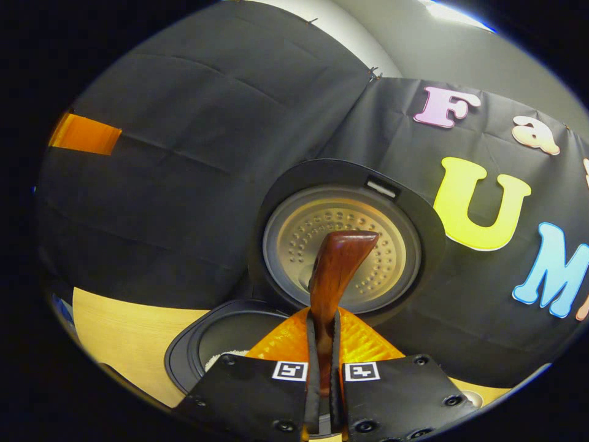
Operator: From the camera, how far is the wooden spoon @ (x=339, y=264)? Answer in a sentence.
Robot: The camera's distance to the wooden spoon @ (x=339, y=264) comes out to 101 mm.
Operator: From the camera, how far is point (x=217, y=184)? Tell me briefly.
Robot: The camera's distance to point (x=217, y=184) comes out to 762 mm.
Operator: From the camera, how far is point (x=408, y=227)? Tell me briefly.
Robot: The camera's distance to point (x=408, y=227) comes out to 174 mm.
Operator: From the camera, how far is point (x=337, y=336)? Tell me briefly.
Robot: The camera's distance to point (x=337, y=336) comes out to 89 mm.
